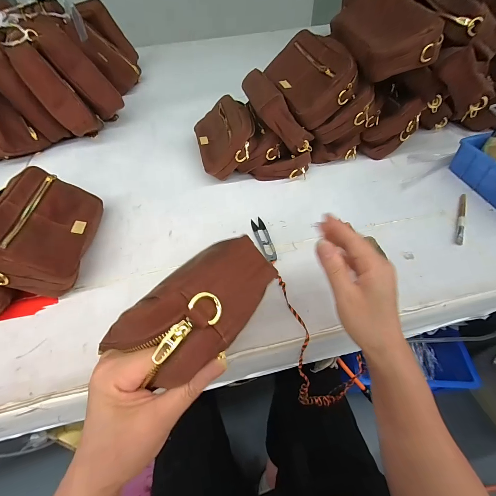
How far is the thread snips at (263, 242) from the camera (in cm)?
45.2
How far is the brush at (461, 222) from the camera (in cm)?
46.7
